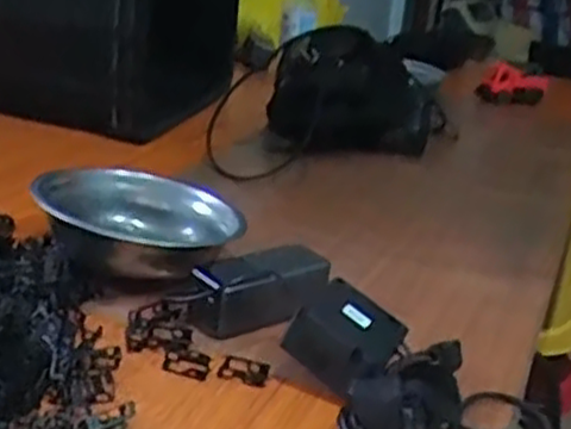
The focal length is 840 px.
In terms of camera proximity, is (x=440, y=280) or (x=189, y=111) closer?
(x=440, y=280)

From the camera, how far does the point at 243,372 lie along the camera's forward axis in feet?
2.282

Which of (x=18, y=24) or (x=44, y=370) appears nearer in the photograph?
(x=44, y=370)

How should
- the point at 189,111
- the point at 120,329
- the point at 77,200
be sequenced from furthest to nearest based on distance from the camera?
the point at 189,111 > the point at 77,200 > the point at 120,329

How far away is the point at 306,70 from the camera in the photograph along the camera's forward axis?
1.316m

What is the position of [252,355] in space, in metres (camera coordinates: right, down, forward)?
(-0.029, 0.123, 0.741)

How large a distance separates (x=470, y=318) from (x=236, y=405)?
1.303 ft

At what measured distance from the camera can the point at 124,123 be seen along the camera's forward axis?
125.5 centimetres

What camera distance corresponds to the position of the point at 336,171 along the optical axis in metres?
1.321

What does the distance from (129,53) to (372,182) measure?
0.403 m

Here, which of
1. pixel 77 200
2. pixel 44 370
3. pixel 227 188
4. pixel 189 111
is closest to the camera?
pixel 44 370

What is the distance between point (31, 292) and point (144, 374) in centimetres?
12.6

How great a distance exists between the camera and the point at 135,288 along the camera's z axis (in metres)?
0.802

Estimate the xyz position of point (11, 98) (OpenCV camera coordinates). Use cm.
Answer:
(-42.2, -17.9, 132.0)

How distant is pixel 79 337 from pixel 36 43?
2.260ft

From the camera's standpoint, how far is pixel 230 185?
4.025 feet

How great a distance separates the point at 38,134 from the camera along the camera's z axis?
126.6 cm

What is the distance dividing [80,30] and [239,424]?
0.783m

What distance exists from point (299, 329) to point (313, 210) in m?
0.502

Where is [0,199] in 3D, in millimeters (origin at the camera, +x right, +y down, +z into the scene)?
(-324, -17, 976)

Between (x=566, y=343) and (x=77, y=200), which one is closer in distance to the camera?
(x=77, y=200)

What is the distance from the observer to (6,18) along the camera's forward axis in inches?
49.86

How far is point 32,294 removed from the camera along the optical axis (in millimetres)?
721
